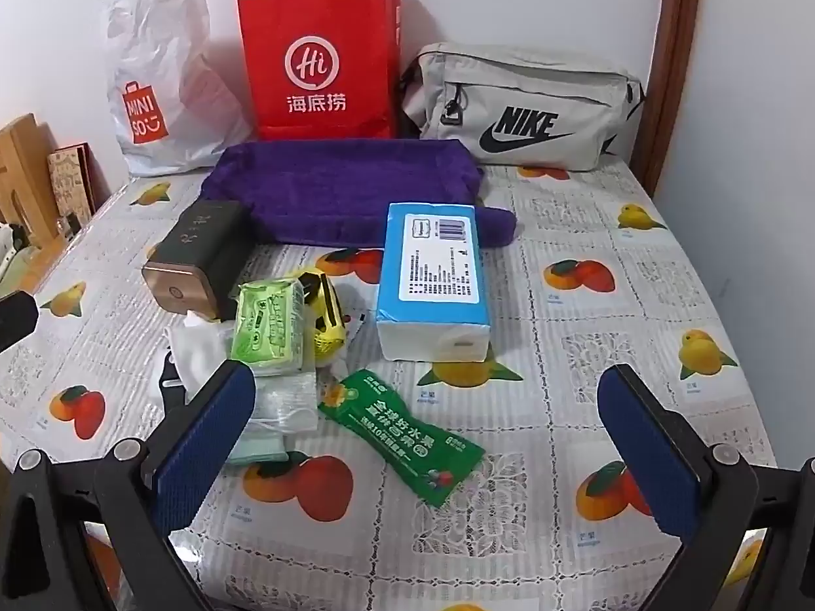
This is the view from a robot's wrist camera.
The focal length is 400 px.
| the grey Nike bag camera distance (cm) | 55 |
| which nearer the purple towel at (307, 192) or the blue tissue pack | blue tissue pack |
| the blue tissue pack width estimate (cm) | 9 |
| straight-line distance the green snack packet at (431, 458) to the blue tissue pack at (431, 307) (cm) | 12 |
